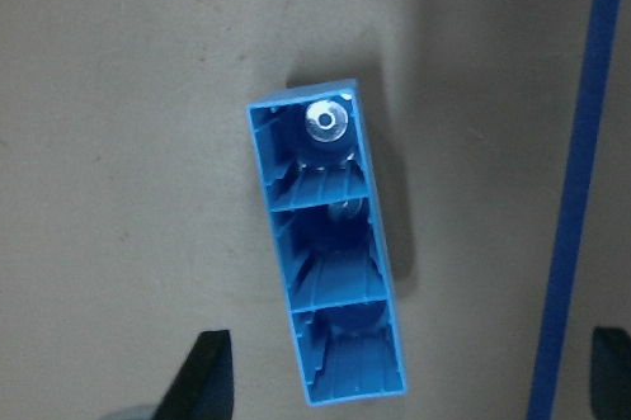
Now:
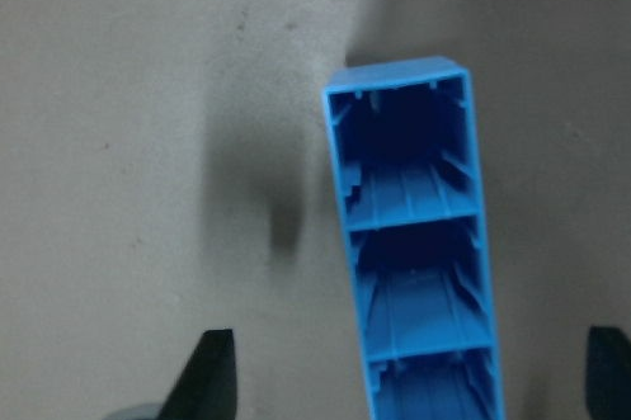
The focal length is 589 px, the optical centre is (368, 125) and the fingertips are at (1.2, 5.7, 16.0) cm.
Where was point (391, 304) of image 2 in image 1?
[318, 273]
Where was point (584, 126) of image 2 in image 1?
[484, 131]
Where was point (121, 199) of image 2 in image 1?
[110, 201]
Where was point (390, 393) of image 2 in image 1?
[322, 347]
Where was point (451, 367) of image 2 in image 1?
[378, 330]
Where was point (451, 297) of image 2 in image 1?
[364, 266]
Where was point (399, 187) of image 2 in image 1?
[317, 180]
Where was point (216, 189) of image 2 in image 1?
[187, 190]
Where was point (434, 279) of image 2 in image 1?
[355, 254]
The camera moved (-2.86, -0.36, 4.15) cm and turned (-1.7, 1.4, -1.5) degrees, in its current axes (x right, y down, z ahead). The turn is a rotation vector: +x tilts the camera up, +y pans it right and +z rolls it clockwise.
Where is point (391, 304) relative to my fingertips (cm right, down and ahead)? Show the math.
Same point in image 1: (318, 273)
Lens distortion: small
With the camera's turn undone = (318, 273) rotated by (1.7, -1.4, 1.5) degrees = (300, 253)
Parallax in x = 300 - 391 = -91 px
Pixels from centre = 300 - 368 = -68 px
Depth = (focal length * move right - pixels from centre * move ahead) / parallax = (589 * (-2.86) - (-68) * 4.15) / (-91) = (-1684.54 - (-282.2)) / (-91) = -1402.34 / (-91) = 15.4 cm
Right of the camera = (x - centre x) * depth / focal length = (391 - 368) * 15.4 / 589 = 0.6 cm
Down from the camera = (y - centre y) * depth / focal length = (304 - 125) * 15.4 / 589 = 4.7 cm
Offset = (right, down, depth) - fingertips = (0.6, 4.7, 15.4) - (1.2, 5.7, 16.0) = (-0.6, -1.0, -0.6) cm
Would closing now pinch that exact spot? maybe
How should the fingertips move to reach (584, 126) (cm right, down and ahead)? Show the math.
Same point in image 1: (484, 131)
Lens distortion: small
With the camera's turn undone = (484, 131) rotated by (1.7, -1.4, 1.5) degrees = (469, 116)
Parallax in x = 469 - 584 = -115 px
Pixels from centre = 469 - 368 = 101 px
Depth = (focal length * move right - pixels from centre * move ahead) / parallax = (589 * (-2.86) - 101 * 4.15) / (-115) = (-1684.54 - 419.15) / (-115) = -2103.69 / (-115) = 18.3 cm
Right of the camera = (x - centre x) * depth / focal length = (584 - 368) * 18.3 / 589 = 6.7 cm
Down from the camera = (y - centre y) * depth / focal length = (126 - 125) * 18.3 / 589 = 0.0 cm
Offset = (right, down, depth) - fingertips = (6.7, 0.0, 18.3) - (1.2, 5.7, 16.0) = (5.5, -5.7, 2.3) cm
Would closing now pinch that exact spot? no
